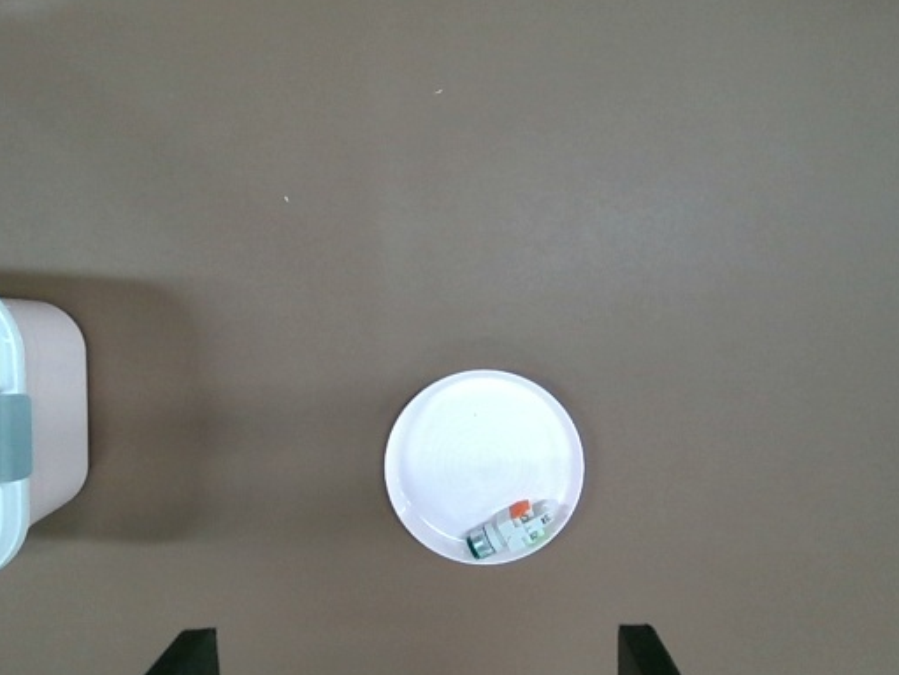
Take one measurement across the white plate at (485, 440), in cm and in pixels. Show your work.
Real span: about 18.5 cm
Edges: (385, 467), (583, 467)
Apparent span = 583 - 385 = 198 px
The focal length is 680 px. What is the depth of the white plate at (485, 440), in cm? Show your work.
Depth = focal length * real span / apparent span = 680 * 18.5 / 198 = 63.5 cm
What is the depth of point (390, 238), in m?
0.62
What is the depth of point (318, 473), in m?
0.65
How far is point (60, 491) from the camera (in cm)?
59.4
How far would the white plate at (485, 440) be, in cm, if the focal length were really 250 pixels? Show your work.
Depth = focal length * real span / apparent span = 250 * 18.5 / 198 = 23.4 cm
